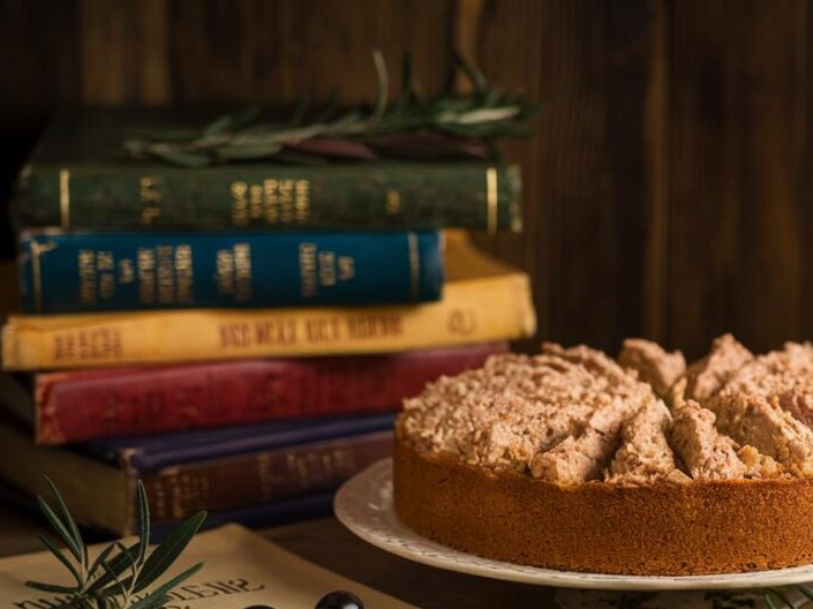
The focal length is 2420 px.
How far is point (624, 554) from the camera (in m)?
0.990
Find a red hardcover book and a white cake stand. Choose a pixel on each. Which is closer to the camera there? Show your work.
Red hardcover book: pixel (233, 393), depth ≈ 121.1 cm
White cake stand: pixel (671, 594), depth ≈ 103.6 cm
Compare the depths: 103.6 < 121.1
Answer: white cake stand
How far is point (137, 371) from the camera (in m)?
1.188
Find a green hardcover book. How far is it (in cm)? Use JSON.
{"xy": [246, 188], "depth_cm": 119.8}
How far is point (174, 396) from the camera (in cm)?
119.7
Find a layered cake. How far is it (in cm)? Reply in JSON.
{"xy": [669, 459], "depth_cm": 99.9}
